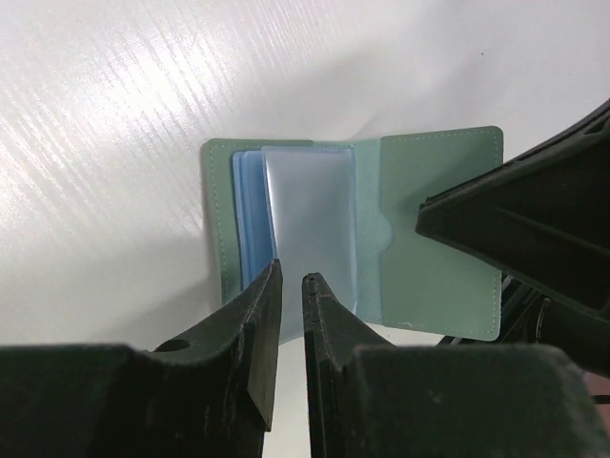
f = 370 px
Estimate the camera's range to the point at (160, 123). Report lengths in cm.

15.3 cm.

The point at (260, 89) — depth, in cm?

17.5 cm.

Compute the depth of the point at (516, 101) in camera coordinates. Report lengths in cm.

28.8 cm.

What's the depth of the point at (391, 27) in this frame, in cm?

21.4 cm.

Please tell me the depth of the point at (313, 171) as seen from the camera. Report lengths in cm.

18.5 cm.

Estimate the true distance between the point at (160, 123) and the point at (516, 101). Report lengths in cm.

26.8 cm.

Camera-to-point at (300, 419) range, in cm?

20.7 cm.

